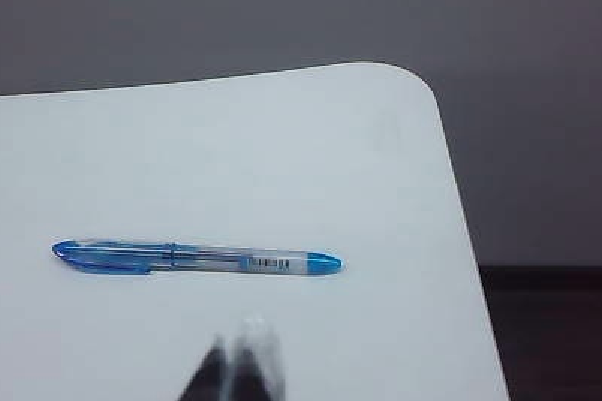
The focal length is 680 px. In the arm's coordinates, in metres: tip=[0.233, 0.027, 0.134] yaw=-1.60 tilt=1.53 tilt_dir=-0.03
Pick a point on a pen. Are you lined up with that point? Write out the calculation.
Pen: at (198, 261)
Going straight down, the gripper lands: below the picture
Gap right in the picture ≈ -0.054 m
Gap up in the picture ≈ 0.190 m
Picture right, in the arm's axes = (cos(yaw), sin(yaw)) = (cos(-1.60), sin(-1.60)) = (-0.029, -1.000)
Picture up, in the arm's axes = (-sin(yaw), cos(yaw)) = (1.000, -0.029)
Move = gap right × picture right + gap up × picture up = -0.054 × (-0.029, -1.000) + 0.190 × (1.000, -0.029) = (0.192, 0.048) m
Goal = tip + move = (0.233, 0.027) + (0.192, 0.048) = (0.425, 0.075) m
Length of the move = √(0.192² + 0.048²) = 0.198 m
Lined up (within 0.02 m)? 0.198 ≥ 0.02, so no
